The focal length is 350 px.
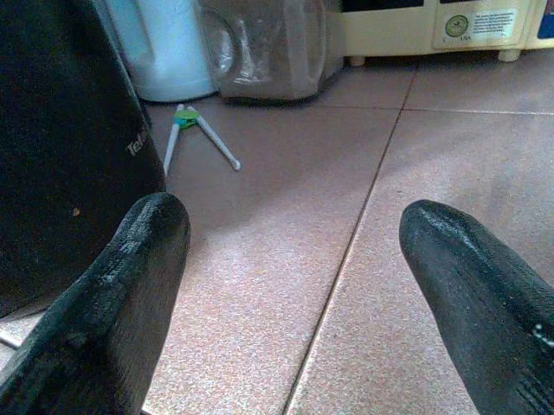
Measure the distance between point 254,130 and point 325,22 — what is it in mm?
120

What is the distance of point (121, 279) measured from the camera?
0.212ft

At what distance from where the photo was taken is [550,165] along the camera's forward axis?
8.41 inches

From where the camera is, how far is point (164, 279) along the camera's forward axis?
0.081m

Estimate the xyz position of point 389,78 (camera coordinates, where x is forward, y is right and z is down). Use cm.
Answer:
(36.4, 11.7, -13.5)

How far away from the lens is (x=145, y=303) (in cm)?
7.0

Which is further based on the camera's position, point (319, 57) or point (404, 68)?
point (404, 68)

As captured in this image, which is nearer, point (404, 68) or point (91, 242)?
point (91, 242)

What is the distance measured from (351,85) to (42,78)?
0.290m

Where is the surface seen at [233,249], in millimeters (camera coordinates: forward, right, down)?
(194, -25, 24)

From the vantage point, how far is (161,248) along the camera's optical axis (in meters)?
0.079

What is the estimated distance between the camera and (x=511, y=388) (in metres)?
0.060

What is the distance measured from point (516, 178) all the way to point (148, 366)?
224 millimetres

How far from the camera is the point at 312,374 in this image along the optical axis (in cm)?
13.2

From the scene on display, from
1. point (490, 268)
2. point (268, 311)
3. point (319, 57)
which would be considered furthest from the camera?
point (319, 57)

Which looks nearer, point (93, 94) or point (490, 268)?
point (490, 268)

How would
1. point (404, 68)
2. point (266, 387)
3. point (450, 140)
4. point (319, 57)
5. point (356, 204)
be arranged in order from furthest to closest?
point (404, 68) > point (319, 57) > point (450, 140) > point (356, 204) > point (266, 387)

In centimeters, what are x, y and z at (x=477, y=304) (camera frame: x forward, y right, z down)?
(6.7, 3.9, 1.9)

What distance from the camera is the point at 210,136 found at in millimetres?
304

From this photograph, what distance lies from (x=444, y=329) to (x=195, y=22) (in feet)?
1.169

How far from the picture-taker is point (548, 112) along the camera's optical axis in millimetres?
267

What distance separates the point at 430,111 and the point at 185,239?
10.42 inches

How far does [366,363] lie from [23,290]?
161 millimetres
